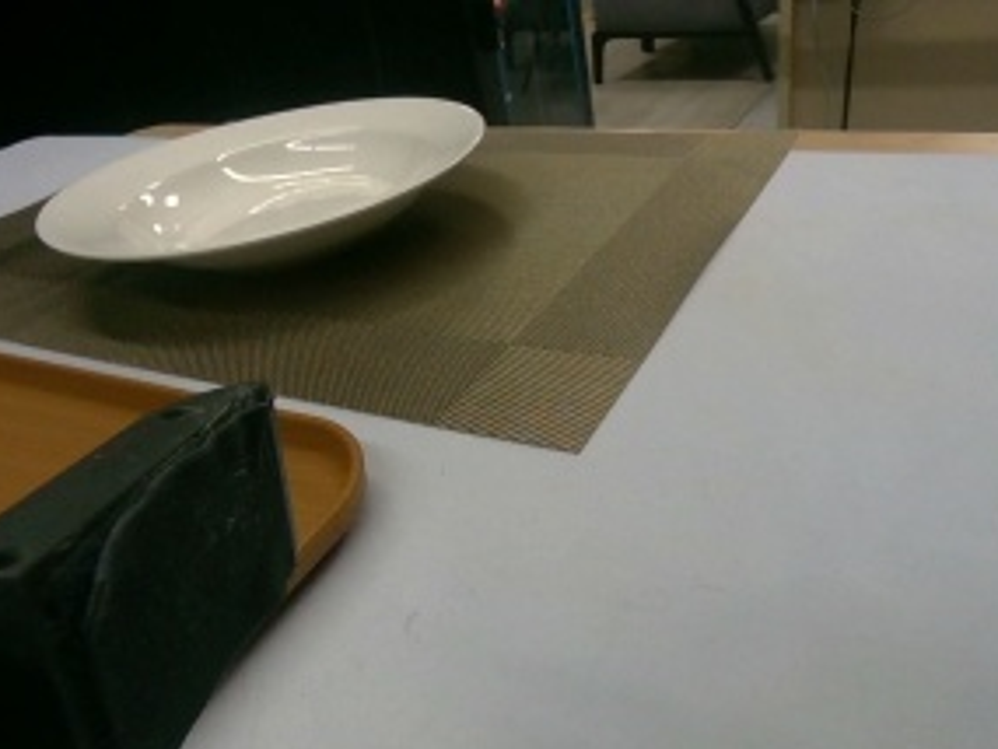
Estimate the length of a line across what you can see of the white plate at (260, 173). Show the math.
Actual span ≈ 19.3 cm
Edge pixels: (41, 241), (478, 143)
Apparent span = sqrt((478 - 41)^2 + (241 - 143)^2) = 448 px
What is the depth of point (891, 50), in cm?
133.5
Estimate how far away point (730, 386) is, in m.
0.243
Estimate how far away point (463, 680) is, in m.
0.166
